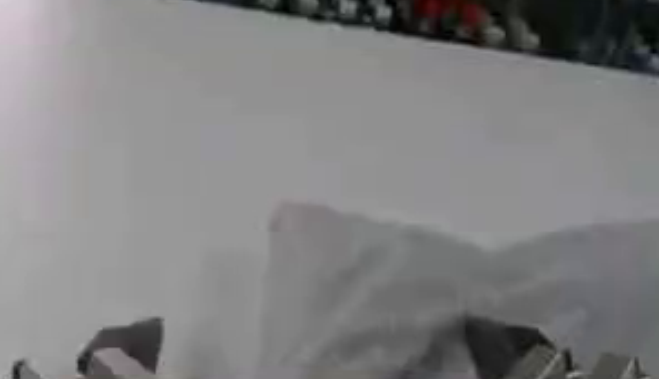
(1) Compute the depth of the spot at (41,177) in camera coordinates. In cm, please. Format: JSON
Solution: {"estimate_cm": 31.5}
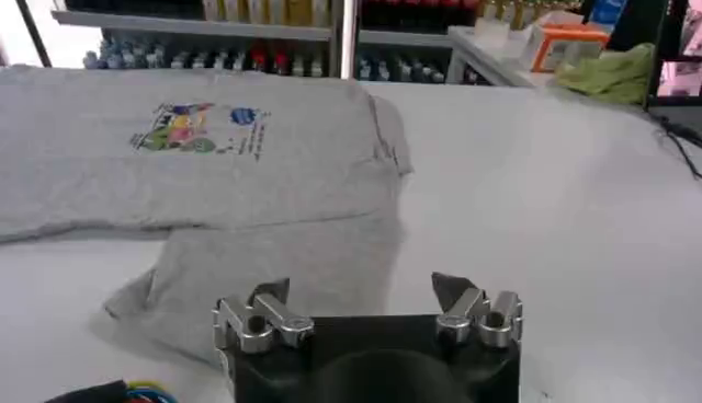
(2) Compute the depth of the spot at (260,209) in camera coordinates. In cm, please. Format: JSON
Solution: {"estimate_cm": 33.0}
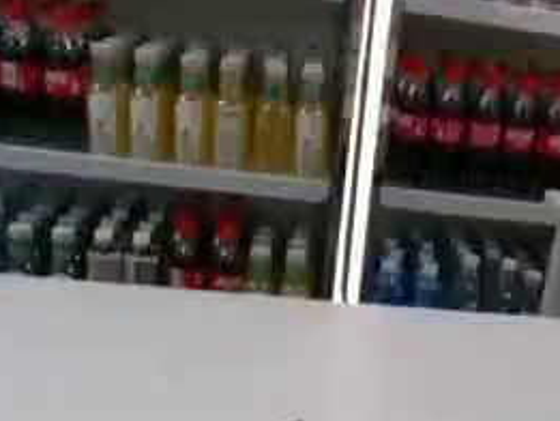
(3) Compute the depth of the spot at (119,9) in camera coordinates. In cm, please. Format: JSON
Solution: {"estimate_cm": 160.1}
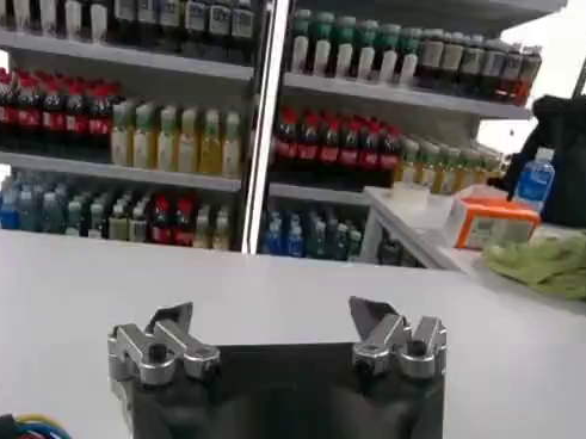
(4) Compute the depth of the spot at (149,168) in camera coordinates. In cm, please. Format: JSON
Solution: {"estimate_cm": 124.1}
